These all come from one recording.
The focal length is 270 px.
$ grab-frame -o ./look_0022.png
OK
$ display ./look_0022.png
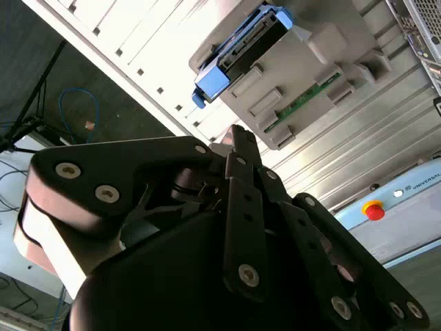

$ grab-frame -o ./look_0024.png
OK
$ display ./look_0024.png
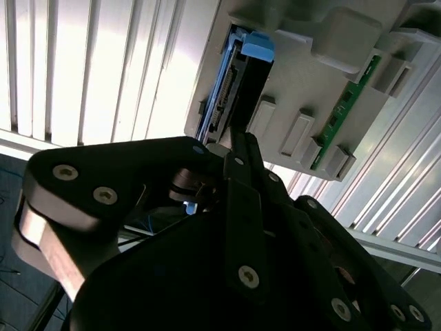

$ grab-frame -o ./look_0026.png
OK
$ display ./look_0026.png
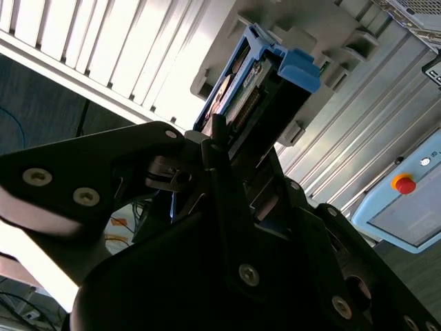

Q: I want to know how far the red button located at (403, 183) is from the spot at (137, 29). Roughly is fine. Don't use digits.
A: five hundred ten millimetres
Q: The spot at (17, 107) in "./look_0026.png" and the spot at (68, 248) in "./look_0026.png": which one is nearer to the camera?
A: the spot at (68, 248) in "./look_0026.png"
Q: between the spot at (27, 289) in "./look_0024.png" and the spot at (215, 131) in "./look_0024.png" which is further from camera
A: the spot at (27, 289) in "./look_0024.png"
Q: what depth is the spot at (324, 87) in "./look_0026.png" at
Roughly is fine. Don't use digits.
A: four hundred thirty-five millimetres
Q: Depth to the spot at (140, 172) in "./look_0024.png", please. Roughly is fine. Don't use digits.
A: ninety-one millimetres
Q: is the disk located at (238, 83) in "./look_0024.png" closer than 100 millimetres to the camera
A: no
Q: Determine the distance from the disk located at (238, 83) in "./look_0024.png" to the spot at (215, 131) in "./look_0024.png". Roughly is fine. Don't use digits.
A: thirty-one millimetres
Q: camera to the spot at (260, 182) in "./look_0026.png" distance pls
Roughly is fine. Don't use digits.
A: one hundred forty-two millimetres
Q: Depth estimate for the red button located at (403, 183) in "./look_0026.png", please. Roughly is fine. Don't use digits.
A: four hundred seventy-one millimetres
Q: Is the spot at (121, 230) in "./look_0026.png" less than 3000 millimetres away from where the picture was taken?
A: yes
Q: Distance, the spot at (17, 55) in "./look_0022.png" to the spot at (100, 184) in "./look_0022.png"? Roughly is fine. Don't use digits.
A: one thousand three hundred eighty-five millimetres
